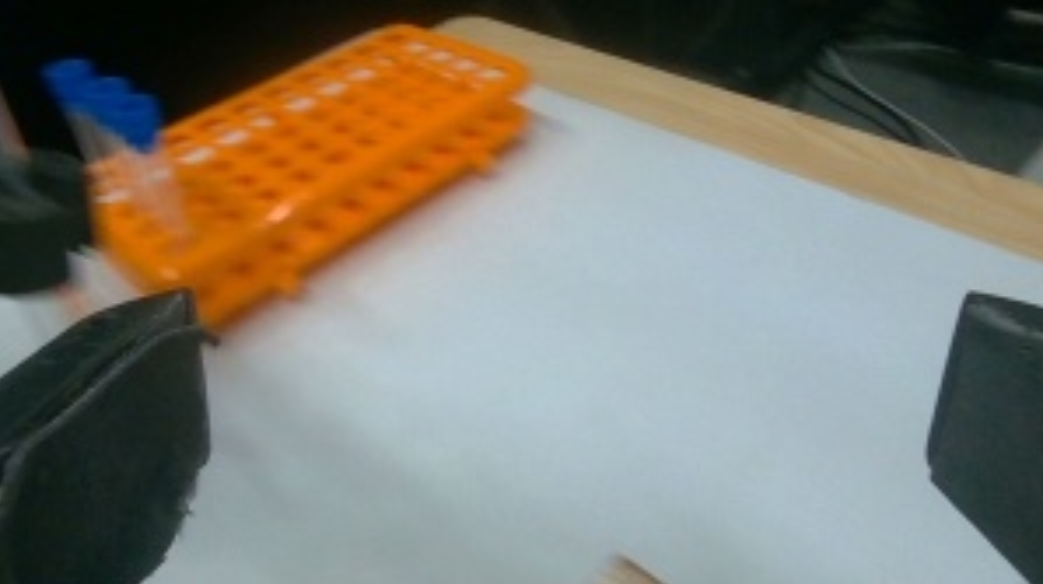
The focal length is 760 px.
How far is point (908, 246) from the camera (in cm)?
36.3
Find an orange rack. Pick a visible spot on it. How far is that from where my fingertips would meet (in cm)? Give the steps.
Where the fingertips would meet: pixel (549, 323), depth ≈ 11.2 cm
Orange rack: pixel (313, 155), depth ≈ 38.8 cm
Ahead = object depth - fingertip depth = 38.8 - 11.2 = 27.6 cm
Right of the fingertips ≈ -9.8 cm
Down from the fingertips ≈ -6.9 cm
Distance = √(ahead² + right² + down²) = √(27.6² + (-9.8)² + (-6.9)²) = 30.1 cm
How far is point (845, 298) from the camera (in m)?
0.341
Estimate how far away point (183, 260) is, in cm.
33.2
